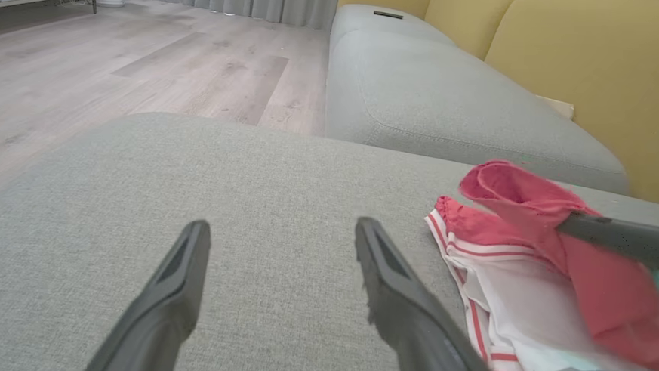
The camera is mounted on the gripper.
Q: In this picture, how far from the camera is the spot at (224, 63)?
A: around 2043 mm
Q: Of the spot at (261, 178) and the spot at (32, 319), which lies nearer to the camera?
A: the spot at (32, 319)
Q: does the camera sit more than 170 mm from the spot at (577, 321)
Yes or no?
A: yes
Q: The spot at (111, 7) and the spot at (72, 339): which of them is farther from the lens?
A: the spot at (111, 7)
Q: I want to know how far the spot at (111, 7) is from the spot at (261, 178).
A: around 3343 mm
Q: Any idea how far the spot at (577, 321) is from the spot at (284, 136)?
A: around 355 mm
